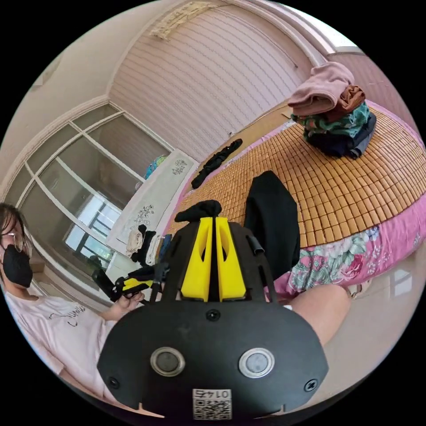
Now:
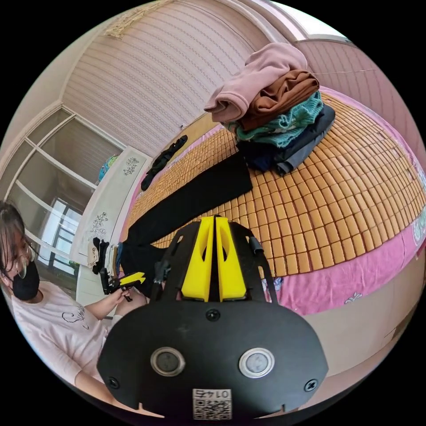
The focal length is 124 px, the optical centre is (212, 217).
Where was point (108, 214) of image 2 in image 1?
[154, 208]
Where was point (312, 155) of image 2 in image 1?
[369, 145]
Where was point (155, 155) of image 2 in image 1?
[202, 159]
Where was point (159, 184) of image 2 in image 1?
[217, 179]
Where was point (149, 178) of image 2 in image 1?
[202, 176]
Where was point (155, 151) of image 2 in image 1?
[202, 156]
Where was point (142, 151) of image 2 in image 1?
[189, 156]
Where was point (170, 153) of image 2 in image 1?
[224, 154]
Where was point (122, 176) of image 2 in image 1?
[171, 175]
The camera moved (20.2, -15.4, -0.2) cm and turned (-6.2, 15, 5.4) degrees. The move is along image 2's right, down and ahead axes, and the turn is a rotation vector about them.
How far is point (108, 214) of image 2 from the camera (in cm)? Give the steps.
Match in image 1: (154, 208)
Lens distortion: too large to triangulate
Depth ~ 130.6 cm
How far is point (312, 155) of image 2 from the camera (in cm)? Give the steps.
Match in image 1: (369, 145)
Lens distortion: too large to triangulate
Depth ~ 28.2 cm
